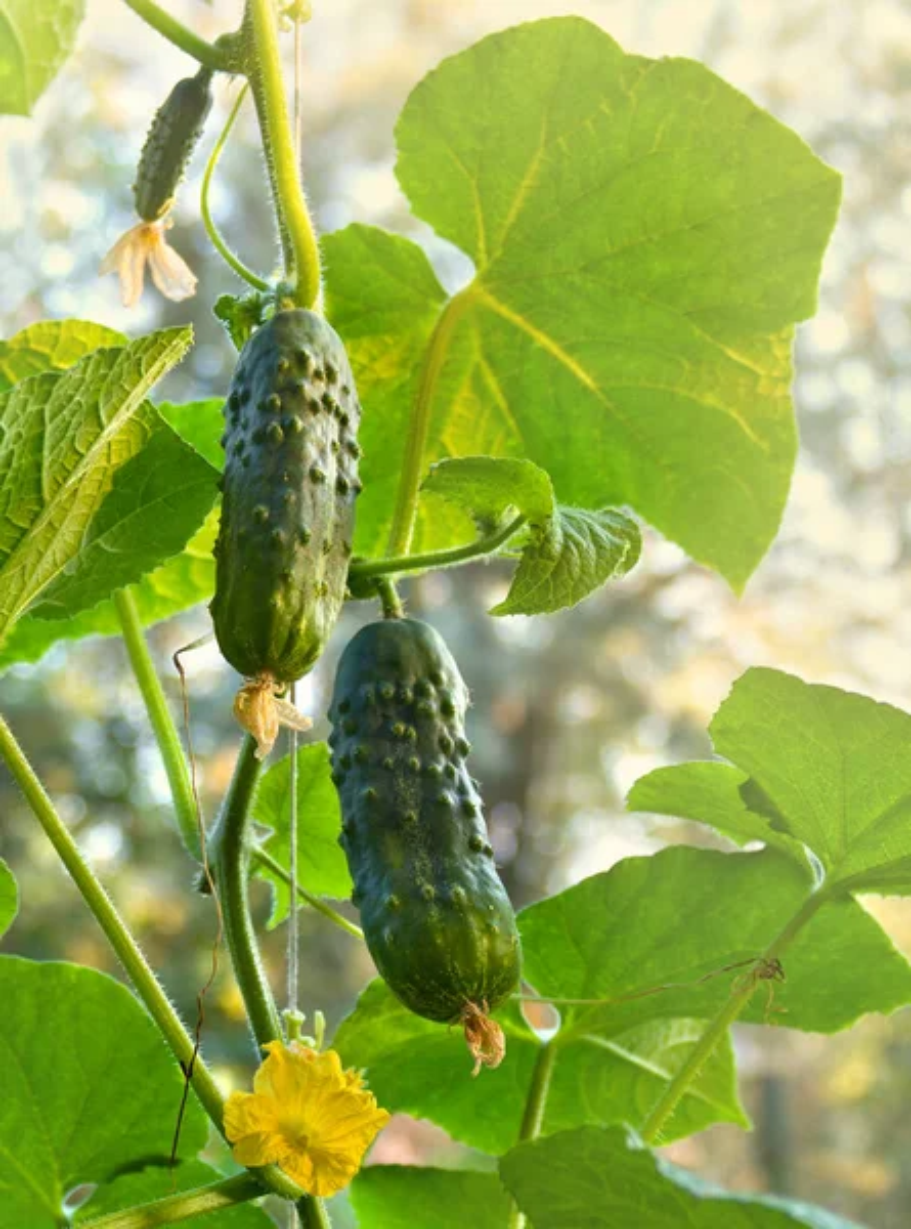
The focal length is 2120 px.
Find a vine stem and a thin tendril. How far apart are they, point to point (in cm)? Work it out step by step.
Vine stem: pixel (160, 719), depth ≈ 56.3 cm
Thin tendril: pixel (220, 920), depth ≈ 48.2 cm
Offset across the image ≈ 4.8 cm
Depth offset = 56.3 - 48.2 = 8.1 cm
Straight-line distance = √(offset across the image² + depth offset²) = √(4.8² + 8.1²) = 9.4 cm
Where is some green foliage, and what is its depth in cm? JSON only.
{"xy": [594, 285], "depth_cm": 63.8}
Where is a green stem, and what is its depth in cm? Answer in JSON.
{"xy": [238, 896], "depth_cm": 50.2}
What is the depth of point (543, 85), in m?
0.615
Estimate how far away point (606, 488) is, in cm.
67.1
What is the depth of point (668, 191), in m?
0.618
